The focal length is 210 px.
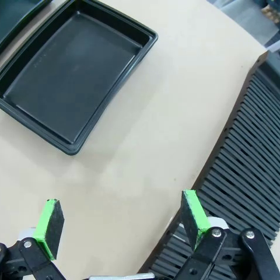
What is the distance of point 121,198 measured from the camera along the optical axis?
9.63 inches

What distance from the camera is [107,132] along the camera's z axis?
0.252 metres

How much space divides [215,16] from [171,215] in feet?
1.132

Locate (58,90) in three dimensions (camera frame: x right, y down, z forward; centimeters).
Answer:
(-10.0, -6.2, 24.3)

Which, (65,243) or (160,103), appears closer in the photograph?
(65,243)

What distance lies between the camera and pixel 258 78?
0.298 m

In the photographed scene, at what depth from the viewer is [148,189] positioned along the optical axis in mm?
253

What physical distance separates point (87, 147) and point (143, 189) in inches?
3.32

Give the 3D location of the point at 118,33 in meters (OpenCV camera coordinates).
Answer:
(-0.030, -0.152, 0.272)

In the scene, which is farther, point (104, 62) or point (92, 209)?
point (104, 62)

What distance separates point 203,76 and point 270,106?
124mm

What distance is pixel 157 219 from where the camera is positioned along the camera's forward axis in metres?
0.251

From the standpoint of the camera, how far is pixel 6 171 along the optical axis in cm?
21.7

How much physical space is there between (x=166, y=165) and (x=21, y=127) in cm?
18.6

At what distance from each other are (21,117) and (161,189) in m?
0.186

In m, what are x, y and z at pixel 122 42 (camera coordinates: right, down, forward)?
(-0.024, -0.136, 0.272)

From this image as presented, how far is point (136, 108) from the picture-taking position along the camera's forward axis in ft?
0.868

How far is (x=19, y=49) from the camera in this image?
21.0cm

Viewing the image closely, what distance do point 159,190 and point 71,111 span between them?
0.477 ft

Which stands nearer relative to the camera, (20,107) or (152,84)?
(20,107)

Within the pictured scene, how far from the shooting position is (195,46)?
0.988 ft
